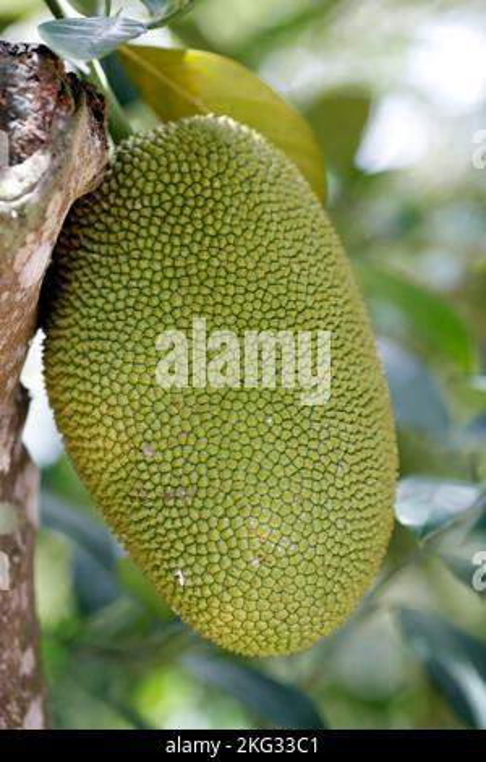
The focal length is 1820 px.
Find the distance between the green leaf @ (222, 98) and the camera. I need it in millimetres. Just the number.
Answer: 1246
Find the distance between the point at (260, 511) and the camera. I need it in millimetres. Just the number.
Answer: 1098
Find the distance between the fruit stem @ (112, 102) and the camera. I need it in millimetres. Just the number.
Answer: 1180
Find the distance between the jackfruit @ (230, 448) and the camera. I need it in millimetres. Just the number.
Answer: 1103
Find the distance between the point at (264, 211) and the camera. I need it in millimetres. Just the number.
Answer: 1153
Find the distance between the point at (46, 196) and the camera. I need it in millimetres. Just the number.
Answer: 1008
